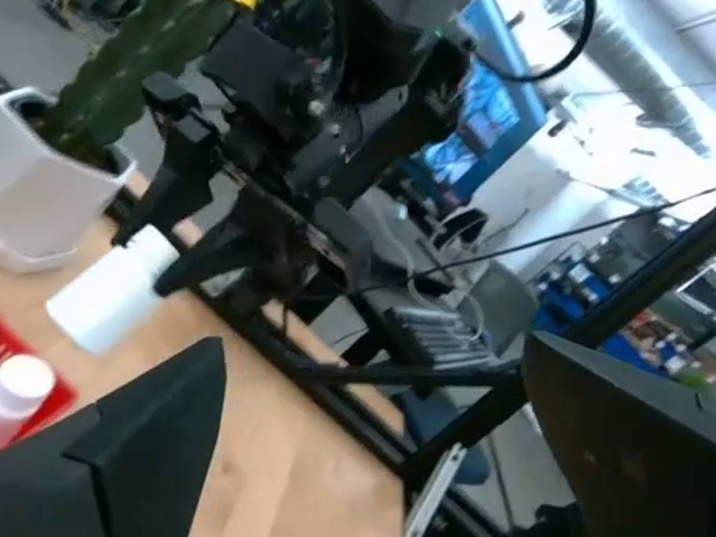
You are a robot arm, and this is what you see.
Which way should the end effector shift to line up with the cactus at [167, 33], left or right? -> My answer: left.
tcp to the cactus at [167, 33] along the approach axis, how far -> About 38.8 cm along the axis.
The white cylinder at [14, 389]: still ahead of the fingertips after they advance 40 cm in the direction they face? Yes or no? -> No
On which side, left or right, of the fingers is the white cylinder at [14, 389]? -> It's left for the white cylinder at [14, 389].
